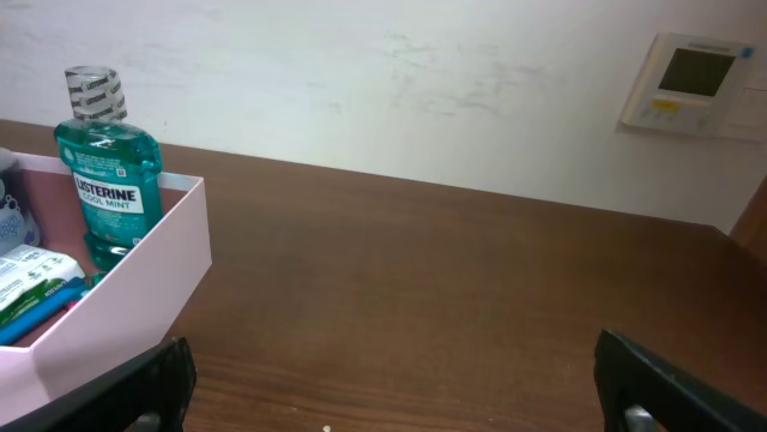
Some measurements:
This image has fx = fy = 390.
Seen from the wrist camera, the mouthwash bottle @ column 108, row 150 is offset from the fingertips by 200 mm to the left.
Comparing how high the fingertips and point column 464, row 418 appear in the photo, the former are higher.
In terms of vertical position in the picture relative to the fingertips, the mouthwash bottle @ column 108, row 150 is further up.
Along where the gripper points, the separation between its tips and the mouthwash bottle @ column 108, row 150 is 203 mm.
